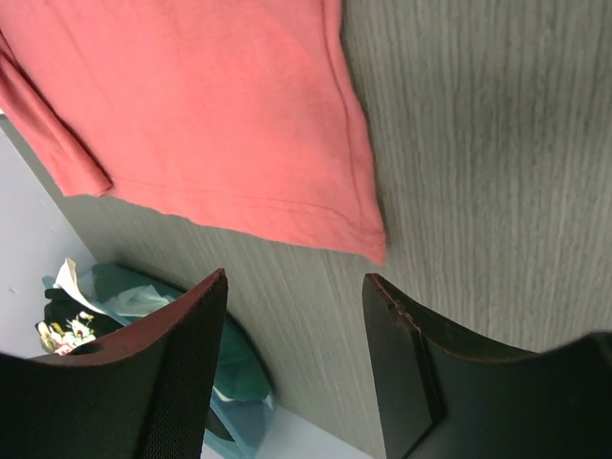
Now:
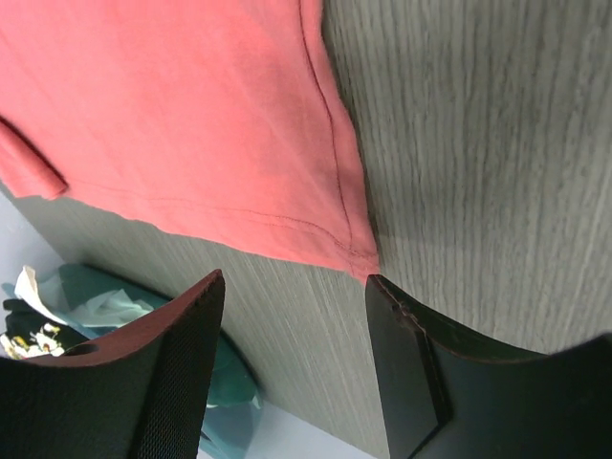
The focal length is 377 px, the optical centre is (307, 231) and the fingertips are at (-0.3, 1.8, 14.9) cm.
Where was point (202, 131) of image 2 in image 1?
[238, 126]
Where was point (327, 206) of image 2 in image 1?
[342, 189]
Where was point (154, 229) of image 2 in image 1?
[187, 222]
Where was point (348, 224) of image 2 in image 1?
[359, 204]
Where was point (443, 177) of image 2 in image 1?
[438, 159]
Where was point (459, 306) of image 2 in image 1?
[457, 283]
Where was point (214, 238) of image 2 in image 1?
[241, 228]
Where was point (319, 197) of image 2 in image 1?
[335, 181]
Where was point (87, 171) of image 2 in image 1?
[132, 169]
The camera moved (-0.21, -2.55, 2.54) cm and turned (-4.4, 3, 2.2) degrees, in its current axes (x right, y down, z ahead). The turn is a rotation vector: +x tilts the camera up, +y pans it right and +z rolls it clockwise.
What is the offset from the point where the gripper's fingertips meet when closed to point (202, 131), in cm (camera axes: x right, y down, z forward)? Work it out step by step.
In image 1: (238, 126)
Lens distortion: small
Corrected for the turn = (238, 126) rotated by (4.4, -3, -2.2) degrees = (211, 96)
Parallax in y = 96 - 131 = -35 px
Pixels from centre = 96 - 231 = -135 px
Depth = (focal length × move down - pixels from centre × move ahead) / parallax = (377 × (-2.55) - (-135) × 2.54) / (-35) = (-961.35 - (-342.9)) / (-35) = -618.45 / (-35) = 17.7 cm
Right of the camera = (x - centre x) × depth / focal length = (202 - 307) × 17.7 / 377 = -4.9 cm
Down from the camera = (y - centre y) × depth / focal length = (131 - 231) × 17.7 / 377 = -4.7 cm
Offset = (right, down, depth) - fingertips = (-4.9, -4.7, 17.7) - (-0.3, 1.8, 14.9) = (-4.6, -6.5, 2.8) cm
If I closed now, would that point be between the fingertips? no
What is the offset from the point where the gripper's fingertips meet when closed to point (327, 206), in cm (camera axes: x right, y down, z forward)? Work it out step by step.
In image 1: (342, 189)
Lens distortion: small
Corrected for the turn = (342, 189) rotated by (4.4, -3, -2.2) degrees = (320, 159)
Parallax in y = 159 - 206 = -47 px
Pixels from centre = 159 - 231 = -72 px
Depth = (focal length × move down - pixels from centre × move ahead) / parallax = (377 × (-2.55) - (-72) × 2.54) / (-47) = (-961.35 - (-182.88)) / (-47) = -778.47 / (-47) = 16.6 cm
Right of the camera = (x - centre x) × depth / focal length = (327 - 307) × 16.6 / 377 = 0.9 cm
Down from the camera = (y - centre y) × depth / focal length = (206 - 231) × 16.6 / 377 = -1.1 cm
Offset = (right, down, depth) - fingertips = (0.9, -1.1, 16.6) - (-0.3, 1.8, 14.9) = (1.2, -2.9, 1.7) cm
If I closed now, would that point be between the fingertips? no
